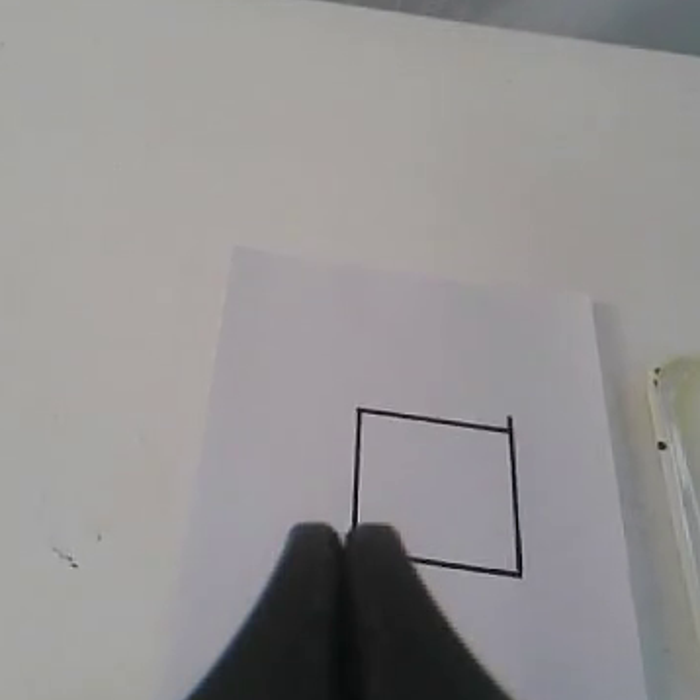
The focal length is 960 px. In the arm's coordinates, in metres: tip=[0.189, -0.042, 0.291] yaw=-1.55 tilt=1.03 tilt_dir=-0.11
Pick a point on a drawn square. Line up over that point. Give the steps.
Drawn square: pixel (435, 491)
Spot straight below the gripper: below the image
Gap right in the image ≈ 0.112 m
Gap up in the image ≈ 0.182 m
Image right, in the arm's axes = (cos(yaw), sin(yaw)) = (cos(-1.55), sin(-1.55)) = (0.021, -1.000)
Image up, in the arm's axes = (-sin(yaw), cos(yaw)) = (1.000, 0.021)
Move = gap right × image right + gap up × image up = 0.112 × (0.021, -1.000) + 0.182 × (1.000, 0.021) = (0.184, -0.108) m
Target = tip + move = (0.189, -0.042) + (0.184, -0.108) = (0.373, -0.150) m
Distance to move = √(0.184² + (-0.108)²) = 0.213 m
Lined up before moving (within 0.02 m)? 0.213 ≥ 0.02, so no
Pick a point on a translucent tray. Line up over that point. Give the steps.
Translucent tray: pixel (695, 579)
Spot straight below the gripper: below the image
Gap right in the image ≈ 0.238 m
Gap up in the image ≈ 0.145 m
Image right, in the arm's axes = (cos(yaw), sin(yaw)) = (cos(-1.55), sin(-1.55)) = (0.021, -1.000)
Image up, in the arm's axes = (-sin(yaw), cos(yaw)) = (1.000, 0.021)
Move = gap right × image right + gap up × image up = 0.238 × (0.021, -1.000) + 0.145 × (1.000, 0.021) = (0.150, -0.235) m
Target = tip + move = (0.189, -0.042) + (0.150, -0.235) = (0.339, -0.277) m
Distance to move = √(0.150² + (-0.235)²) = 0.279 m
Lined up before moving (within 0.02 m)? 0.279 ≥ 0.02, so no
